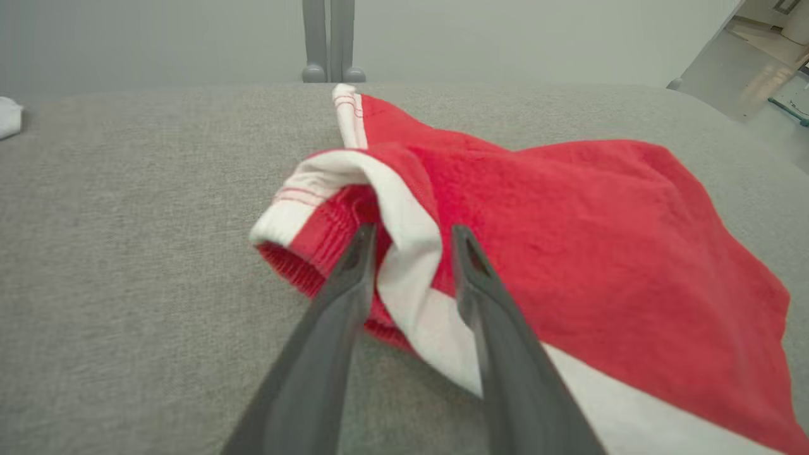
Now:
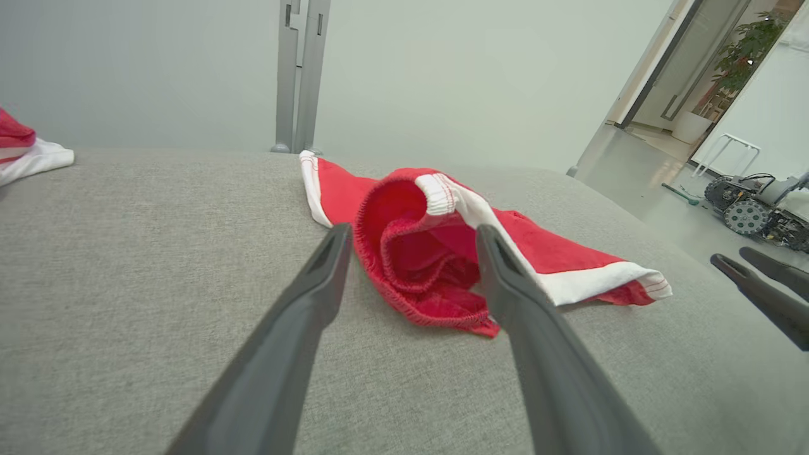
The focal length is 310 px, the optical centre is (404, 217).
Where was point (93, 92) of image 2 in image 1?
[81, 16]
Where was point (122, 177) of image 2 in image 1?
[84, 147]
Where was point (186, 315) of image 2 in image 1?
[167, 427]
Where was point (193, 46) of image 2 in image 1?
out of view
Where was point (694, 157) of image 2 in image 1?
[808, 62]
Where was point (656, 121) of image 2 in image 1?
[765, 16]
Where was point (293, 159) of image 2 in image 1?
[328, 94]
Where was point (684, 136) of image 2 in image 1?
[797, 35]
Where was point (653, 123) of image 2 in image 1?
[761, 18]
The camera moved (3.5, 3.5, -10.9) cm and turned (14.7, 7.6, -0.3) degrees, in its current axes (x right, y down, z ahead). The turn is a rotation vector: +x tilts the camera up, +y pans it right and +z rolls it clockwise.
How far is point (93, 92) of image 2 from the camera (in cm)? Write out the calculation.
In image 1: (81, 16)
Lens distortion: too large to triangulate
Depth by eye ≈ 48.6 cm
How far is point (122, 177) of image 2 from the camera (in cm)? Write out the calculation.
In image 1: (84, 147)
Lens distortion: too large to triangulate
Depth by eye ≈ 26.2 cm
